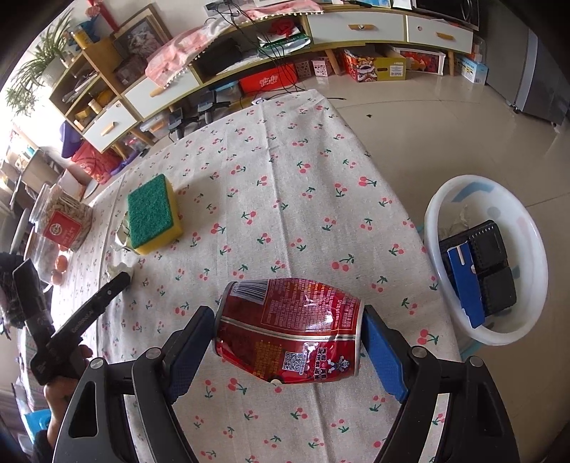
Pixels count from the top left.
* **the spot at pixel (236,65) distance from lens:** 0.717 m
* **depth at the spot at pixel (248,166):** 0.236 m
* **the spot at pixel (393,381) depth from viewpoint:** 0.066 m
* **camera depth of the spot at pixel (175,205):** 0.234 m
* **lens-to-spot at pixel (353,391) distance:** 0.130 m
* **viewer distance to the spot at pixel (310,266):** 0.174 m
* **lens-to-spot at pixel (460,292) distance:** 0.122 m
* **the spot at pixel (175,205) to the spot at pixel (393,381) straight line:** 0.262 m
